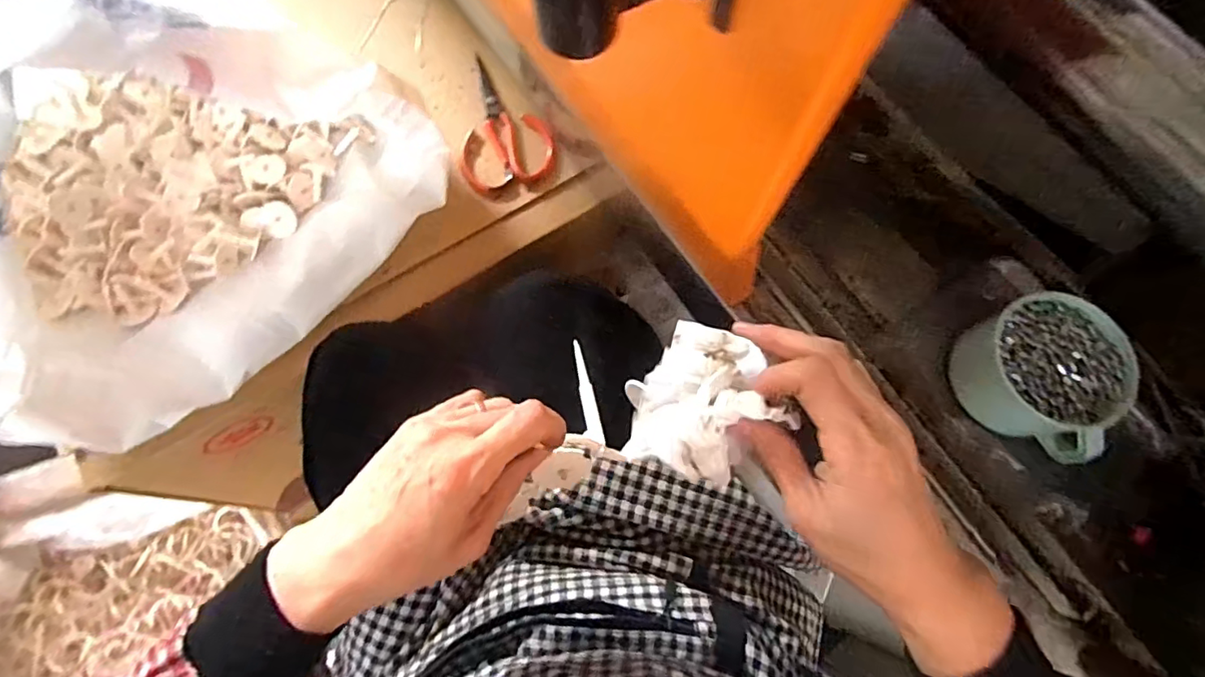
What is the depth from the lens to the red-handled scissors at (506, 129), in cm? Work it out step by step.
Edge pixels: (478, 56), (478, 195)
Physical size across the line of sight ≈ 16.0 cm
Size in the image = 195 − 56 = 139 px
Focal length ≈ 570 px
Depth = focal length × physical size ÷ size in the image = 570 × 16.0 ÷ 139 = 65.6 cm
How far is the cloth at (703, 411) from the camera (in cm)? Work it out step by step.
Edge pixels: (631, 420), (797, 420)
Physical size across the line of sight ≈ 8.4 cm
Size in the image = 797 − 631 = 166 px
Depth = focal length × physical size ÷ size in the image = 570 × 8.4 ÷ 166 = 28.8 cm
